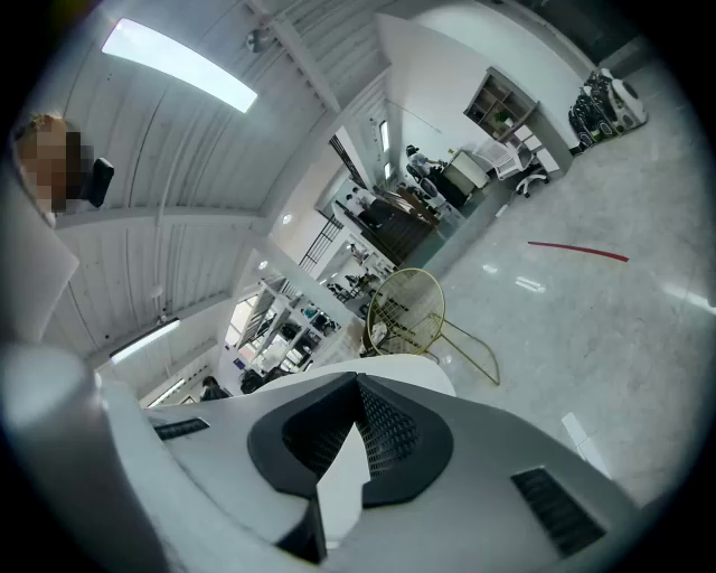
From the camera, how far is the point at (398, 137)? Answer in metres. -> 3.23
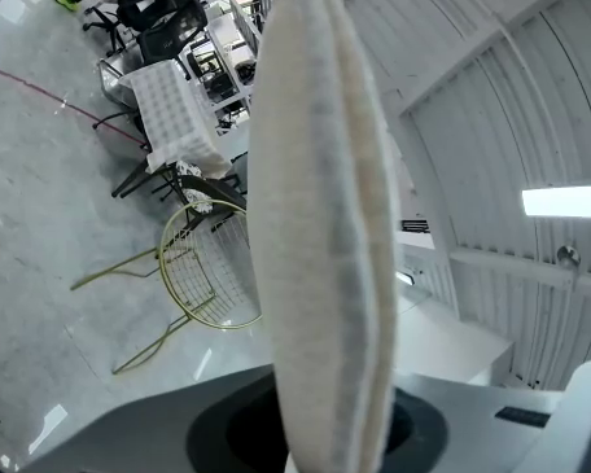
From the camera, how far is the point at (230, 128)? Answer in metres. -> 2.04
